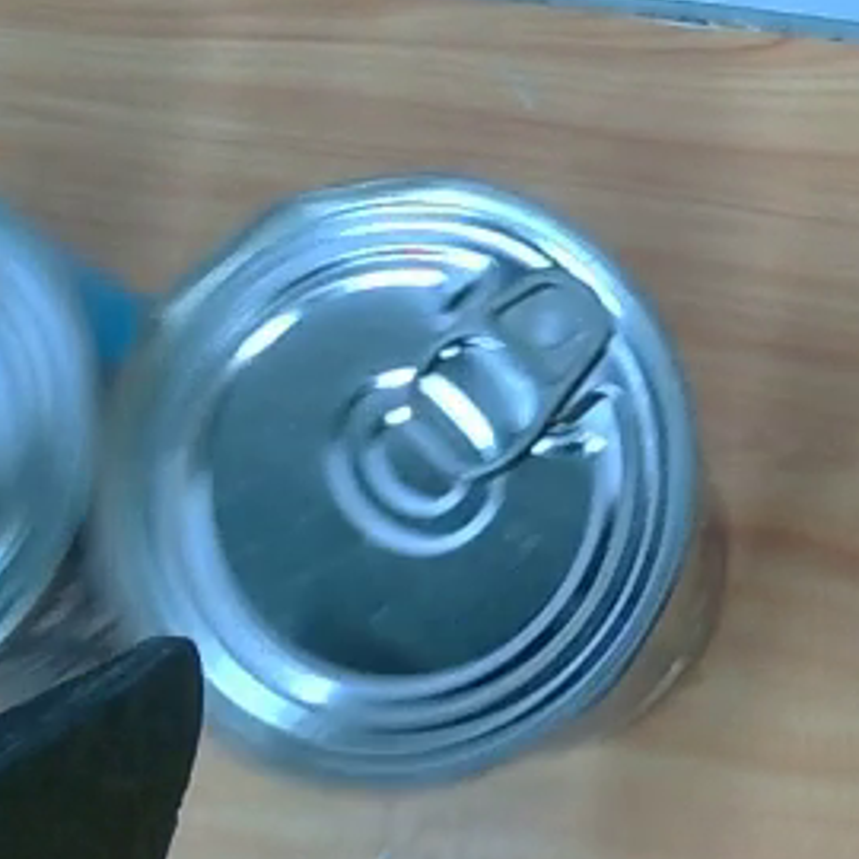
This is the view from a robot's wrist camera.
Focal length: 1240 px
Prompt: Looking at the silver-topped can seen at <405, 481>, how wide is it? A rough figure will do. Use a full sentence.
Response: To grasp the silver-topped can seen at <405, 481>, the gripper must open about 0.09 m.

